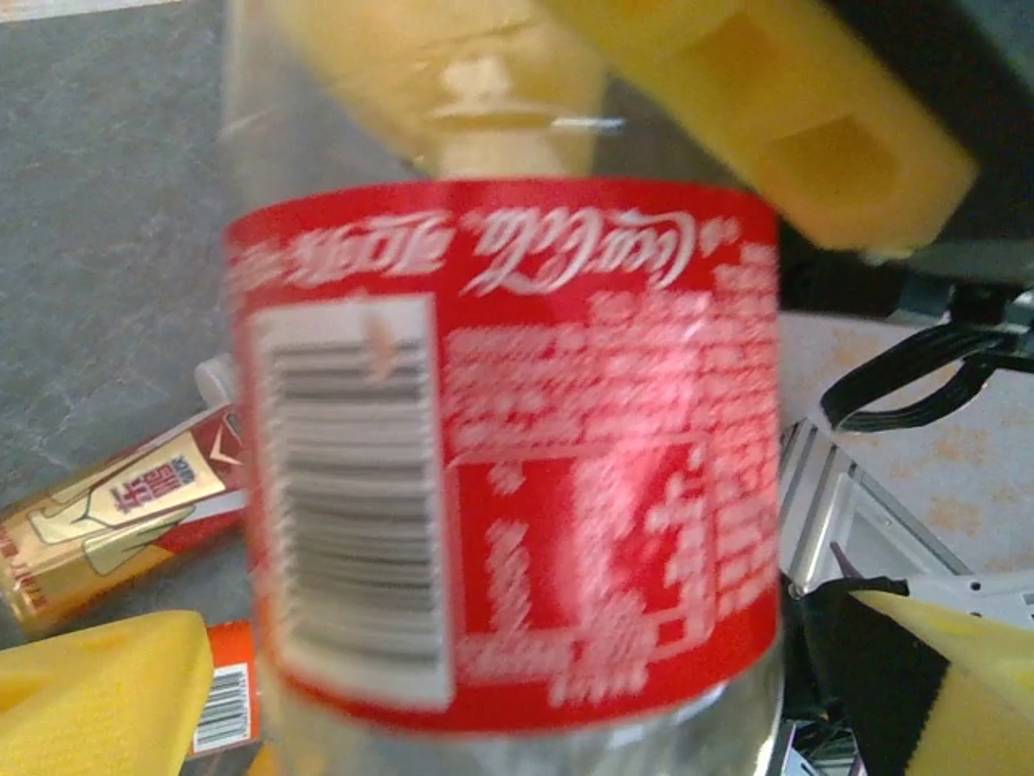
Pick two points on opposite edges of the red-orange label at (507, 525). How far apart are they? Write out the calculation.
True size ≈ 4.2 cm
Edges: (501, 181), (512, 730)
Size in the image = √((512 - 501)² + (730 - 181)²) = 549 px
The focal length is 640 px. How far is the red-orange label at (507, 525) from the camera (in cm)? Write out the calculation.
Distance from the camera = focal length · true size / size in the image = 640 · 4.2 / 549 = 4.9 cm
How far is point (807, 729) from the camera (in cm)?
49.7
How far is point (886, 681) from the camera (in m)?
0.080
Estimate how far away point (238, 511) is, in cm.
33.6
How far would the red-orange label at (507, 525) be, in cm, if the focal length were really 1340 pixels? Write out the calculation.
Distance from the camera = focal length · true size / size in the image = 1340 · 4.2 / 549 = 10.3 cm
